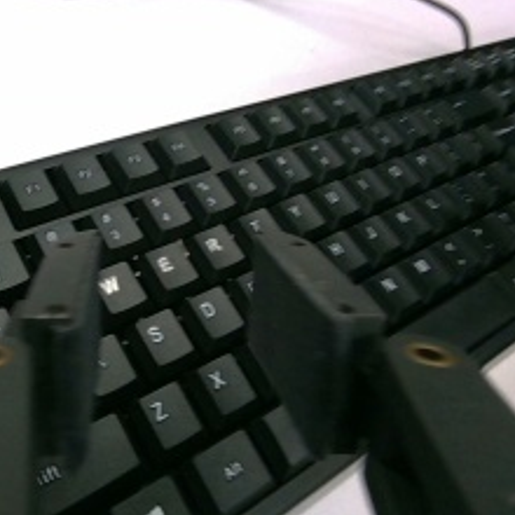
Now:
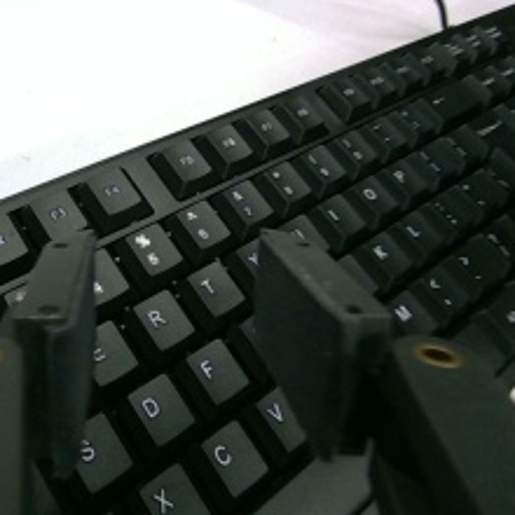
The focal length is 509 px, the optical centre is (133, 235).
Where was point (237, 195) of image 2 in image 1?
[281, 160]
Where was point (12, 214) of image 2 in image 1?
[98, 156]
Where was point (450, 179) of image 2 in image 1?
[467, 167]
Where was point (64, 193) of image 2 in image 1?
[139, 145]
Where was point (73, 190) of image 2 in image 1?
[147, 144]
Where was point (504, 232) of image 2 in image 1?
[514, 214]
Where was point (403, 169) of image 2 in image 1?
[425, 155]
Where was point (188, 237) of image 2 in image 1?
[239, 188]
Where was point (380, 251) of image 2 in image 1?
[403, 216]
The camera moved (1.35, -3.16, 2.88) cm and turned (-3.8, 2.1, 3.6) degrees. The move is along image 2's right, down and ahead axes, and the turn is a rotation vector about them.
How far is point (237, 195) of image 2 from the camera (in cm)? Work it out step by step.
Match in image 1: (281, 160)
Lens distortion: small
Corrected for the turn = (281, 160) rotated by (3.8, -2.1, -3.6) degrees = (257, 117)
Parallax in y = 117 − 195 = -78 px
Pixels from centre = 117 − 235 = -118 px
Depth = (focal length × move down − pixels from centre × move ahead) ÷ parallax = (509 × (-3.16) − (-118) × 2.88) ÷ (-78) = (-1608.44 − (-339.84)) ÷ (-78) = -1268.6 ÷ (-78) = 16.3 cm
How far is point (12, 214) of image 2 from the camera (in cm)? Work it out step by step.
Match in image 1: (98, 156)
Lens distortion: small
Corrected for the turn = (98, 156) rotated by (3.8, -2.1, -3.6) degrees = (73, 124)
Parallax in y = 124 − 214 = -90 px
Pixels from centre = 124 − 235 = -111 px
Depth = (focal length × move down − pixels from centre × move ahead) ÷ parallax = (509 × (-3.16) − (-111) × 2.88) ÷ (-90) = (-1608.44 − (-319.68)) ÷ (-90) = -1288.76 ÷ (-90) = 14.3 cm
